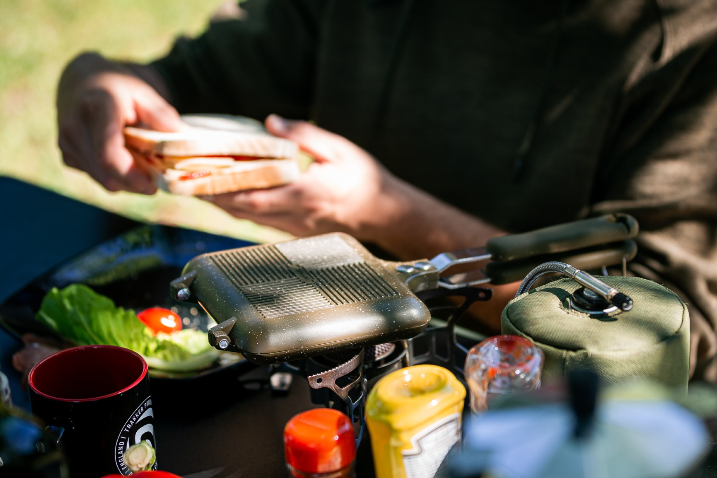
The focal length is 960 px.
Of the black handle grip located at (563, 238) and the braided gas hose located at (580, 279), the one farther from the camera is the black handle grip.
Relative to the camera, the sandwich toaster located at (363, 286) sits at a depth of 56 centimeters.
